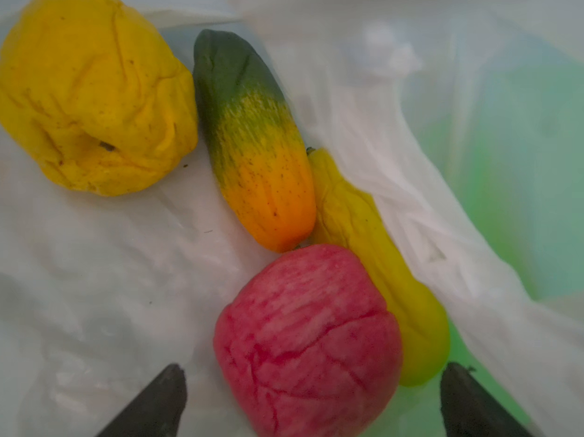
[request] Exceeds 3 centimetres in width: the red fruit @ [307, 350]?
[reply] Yes
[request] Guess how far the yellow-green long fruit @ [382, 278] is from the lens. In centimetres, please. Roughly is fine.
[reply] 14 centimetres
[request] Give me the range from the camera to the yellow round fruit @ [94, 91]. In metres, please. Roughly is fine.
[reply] 0.11 metres
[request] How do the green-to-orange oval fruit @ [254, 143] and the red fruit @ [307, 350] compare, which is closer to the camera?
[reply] The red fruit
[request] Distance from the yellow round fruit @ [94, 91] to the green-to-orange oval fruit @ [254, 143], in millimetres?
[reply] 59 millimetres
